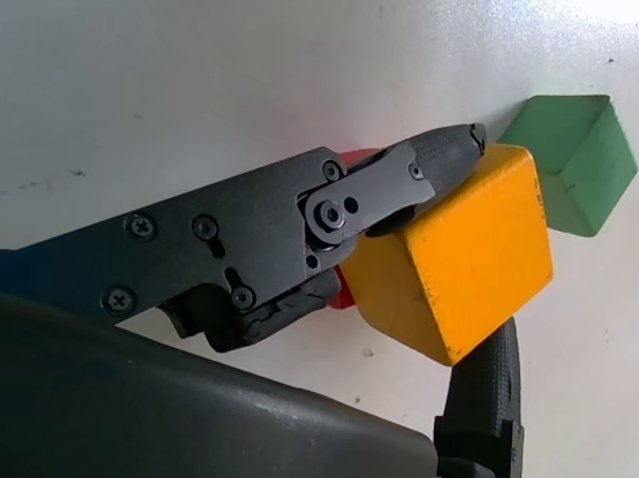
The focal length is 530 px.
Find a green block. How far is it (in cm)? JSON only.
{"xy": [574, 139], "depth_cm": 24.1}
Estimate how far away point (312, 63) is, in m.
0.20
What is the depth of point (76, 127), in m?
0.16
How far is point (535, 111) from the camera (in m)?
0.27
